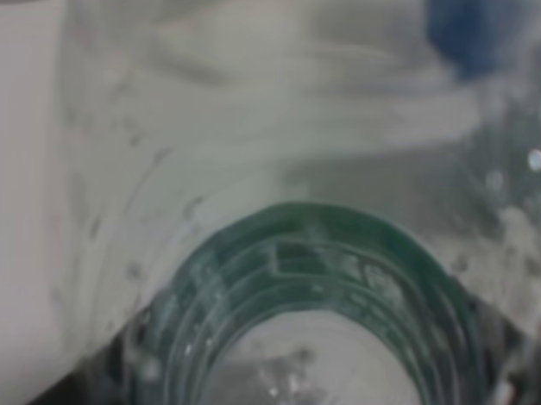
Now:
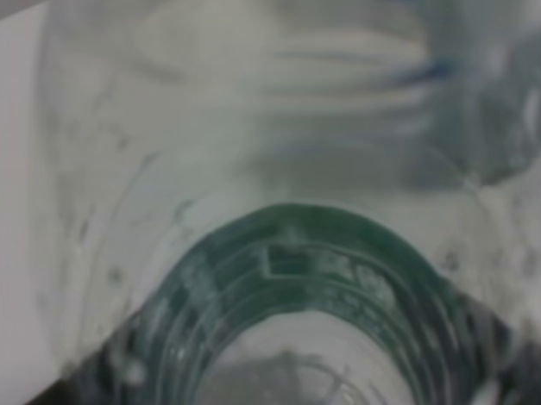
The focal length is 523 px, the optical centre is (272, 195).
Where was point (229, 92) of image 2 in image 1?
[262, 111]
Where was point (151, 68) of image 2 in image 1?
[190, 75]
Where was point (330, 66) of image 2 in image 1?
[362, 101]
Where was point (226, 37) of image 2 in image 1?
[266, 57]
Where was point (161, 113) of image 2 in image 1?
[194, 120]
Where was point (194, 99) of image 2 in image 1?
[227, 112]
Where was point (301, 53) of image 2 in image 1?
[335, 84]
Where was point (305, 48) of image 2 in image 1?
[339, 80]
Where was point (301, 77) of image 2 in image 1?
[332, 108]
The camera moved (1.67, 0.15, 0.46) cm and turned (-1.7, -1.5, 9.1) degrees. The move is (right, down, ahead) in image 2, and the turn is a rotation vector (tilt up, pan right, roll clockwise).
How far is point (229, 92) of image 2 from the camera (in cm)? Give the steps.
In image 1: (262, 111)
Lens distortion: small
Without the rotation = (262, 111) rotated by (1.7, 1.5, -9.1) degrees = (261, 97)
Disparity in x = 261 - 229 = 32 px
Pixels from centre = 261 - 272 = -11 px
Depth = (focal length × move right - pixels from centre × move ahead) / disparity = (523 × 1.67 - (-11) × 0.46) / 32 = (873.41 - (-5.06)) / 32 = 878.47 / 32 = 27.5 cm
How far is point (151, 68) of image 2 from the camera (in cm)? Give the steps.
In image 1: (190, 75)
Lens distortion: small
Without the rotation = (190, 75) rotated by (1.7, 1.5, -9.1) degrees = (184, 73)
Disparity in x = 184 - 151 = 33 px
Pixels from centre = 184 - 272 = -88 px
Depth = (focal length × move right - pixels from centre × move ahead) / disparity = (523 × 1.67 - (-88) × 0.46) / 33 = (873.41 - (-40.48)) / 33 = 913.89 / 33 = 27.7 cm
